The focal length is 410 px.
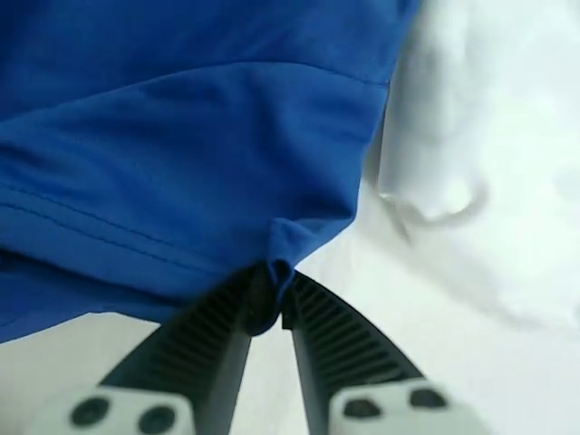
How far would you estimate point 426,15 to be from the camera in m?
0.14

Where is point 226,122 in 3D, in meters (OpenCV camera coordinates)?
(-0.025, -0.032, 0.138)

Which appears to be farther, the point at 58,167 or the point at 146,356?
the point at 58,167

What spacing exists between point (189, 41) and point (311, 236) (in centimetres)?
7.6

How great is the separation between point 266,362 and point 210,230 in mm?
67

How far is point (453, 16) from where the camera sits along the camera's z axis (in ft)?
0.46

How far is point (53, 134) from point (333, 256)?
0.11 metres

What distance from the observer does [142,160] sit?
0.14 meters

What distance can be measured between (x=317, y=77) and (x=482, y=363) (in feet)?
0.49

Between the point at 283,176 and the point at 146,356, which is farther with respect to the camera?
the point at 283,176

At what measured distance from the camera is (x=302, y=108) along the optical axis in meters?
0.14

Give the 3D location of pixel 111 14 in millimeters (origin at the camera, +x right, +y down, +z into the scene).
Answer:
(-60, -65, 131)

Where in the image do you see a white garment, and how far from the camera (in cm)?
(489,162), 14.0 cm

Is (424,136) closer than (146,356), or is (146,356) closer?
(146,356)

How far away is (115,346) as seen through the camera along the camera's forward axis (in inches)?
6.45

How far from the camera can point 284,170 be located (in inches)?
5.54

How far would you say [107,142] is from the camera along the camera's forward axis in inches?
5.40

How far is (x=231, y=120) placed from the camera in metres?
0.14
